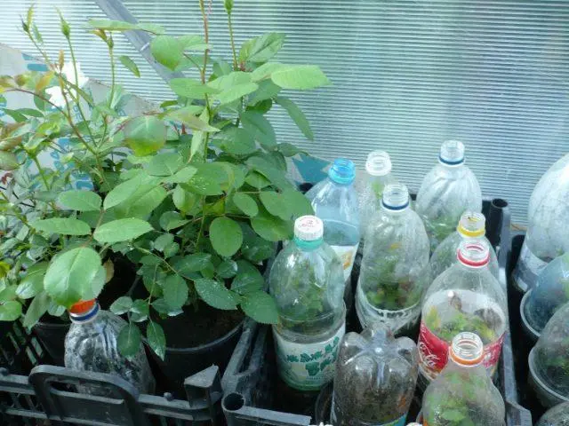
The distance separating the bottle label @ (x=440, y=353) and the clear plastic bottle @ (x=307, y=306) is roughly 0.185 metres.
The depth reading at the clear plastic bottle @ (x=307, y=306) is 1.101 metres.
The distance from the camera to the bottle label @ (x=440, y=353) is 1.045 metres.
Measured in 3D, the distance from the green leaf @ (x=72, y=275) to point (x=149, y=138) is 0.161 metres.
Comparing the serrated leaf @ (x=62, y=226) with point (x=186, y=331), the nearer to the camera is the serrated leaf @ (x=62, y=226).
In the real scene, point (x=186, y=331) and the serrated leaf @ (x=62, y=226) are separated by 0.272 metres, point to point.
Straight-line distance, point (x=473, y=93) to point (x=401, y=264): 0.313 metres.
